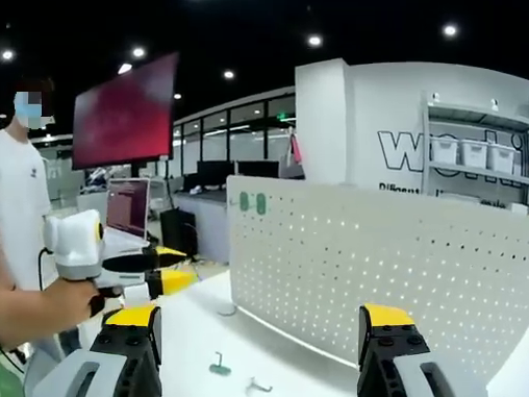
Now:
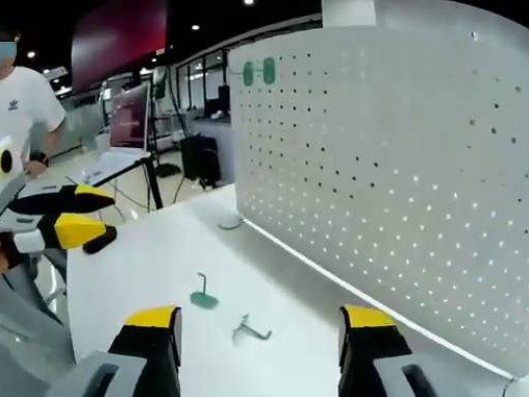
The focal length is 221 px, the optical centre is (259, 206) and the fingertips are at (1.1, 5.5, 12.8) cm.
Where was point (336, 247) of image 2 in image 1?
[316, 329]
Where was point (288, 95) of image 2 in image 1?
[276, 226]
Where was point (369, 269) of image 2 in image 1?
[346, 344]
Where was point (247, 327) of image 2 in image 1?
[255, 385]
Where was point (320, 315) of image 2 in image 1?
[314, 377]
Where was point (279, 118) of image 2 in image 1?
[268, 241]
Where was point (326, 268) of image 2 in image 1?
[313, 345]
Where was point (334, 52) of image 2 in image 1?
[312, 201]
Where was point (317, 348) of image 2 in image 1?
[309, 396]
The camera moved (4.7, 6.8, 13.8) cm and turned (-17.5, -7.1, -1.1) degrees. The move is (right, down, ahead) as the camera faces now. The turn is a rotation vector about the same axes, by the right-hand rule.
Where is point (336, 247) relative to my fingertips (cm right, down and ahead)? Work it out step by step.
In image 1: (316, 329)
Lens distortion: too large to triangulate
Depth by eye ≈ 31.4 cm
Right of the camera ≈ 11.6 cm
Down from the camera ≈ 6.1 cm
From the fingertips = (right, down, depth) - fingertips = (11.6, 6.1, 31.4) - (1.1, 5.5, 12.8) = (10.5, 0.6, 18.6) cm
Between the fingers? no
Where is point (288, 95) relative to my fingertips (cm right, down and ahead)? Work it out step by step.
In image 1: (276, 226)
Lens distortion: too large to triangulate
Depth by eye ≈ 28.6 cm
Right of the camera ≈ 4.2 cm
Down from the camera ≈ -16.0 cm
From the fingertips = (right, down, depth) - fingertips = (4.2, -16.0, 28.6) - (1.1, 5.5, 12.8) = (3.1, -21.5, 15.8) cm
Between the fingers? no
